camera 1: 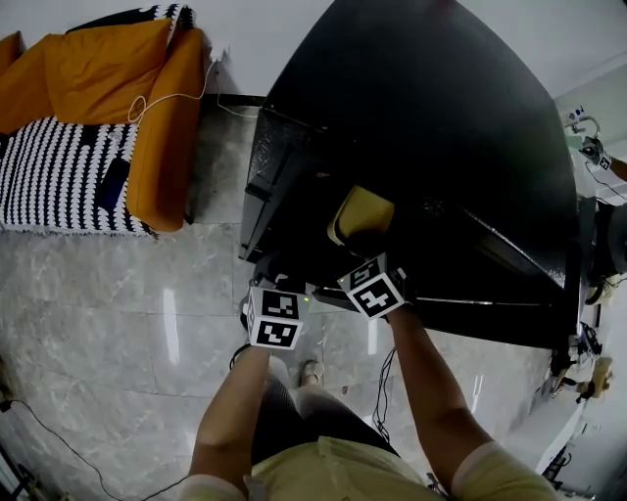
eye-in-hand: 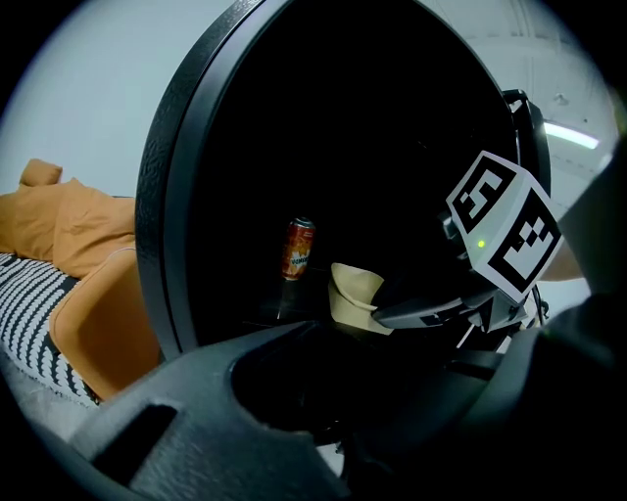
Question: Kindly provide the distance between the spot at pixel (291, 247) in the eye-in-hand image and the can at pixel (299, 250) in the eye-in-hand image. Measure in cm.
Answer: 1.5 cm

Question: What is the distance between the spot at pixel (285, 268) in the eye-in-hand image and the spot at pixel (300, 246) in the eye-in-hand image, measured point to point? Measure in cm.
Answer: 5.1 cm

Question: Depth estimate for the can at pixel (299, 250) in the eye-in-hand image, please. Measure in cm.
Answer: 26.2 cm

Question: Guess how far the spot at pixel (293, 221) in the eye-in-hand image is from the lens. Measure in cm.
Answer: 25.7 cm

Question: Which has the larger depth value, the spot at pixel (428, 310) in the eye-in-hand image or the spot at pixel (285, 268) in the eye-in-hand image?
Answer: the spot at pixel (285, 268) in the eye-in-hand image

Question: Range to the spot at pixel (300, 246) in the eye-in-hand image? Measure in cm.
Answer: 26.1 cm

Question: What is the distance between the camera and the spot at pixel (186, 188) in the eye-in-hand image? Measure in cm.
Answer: 4.4 cm

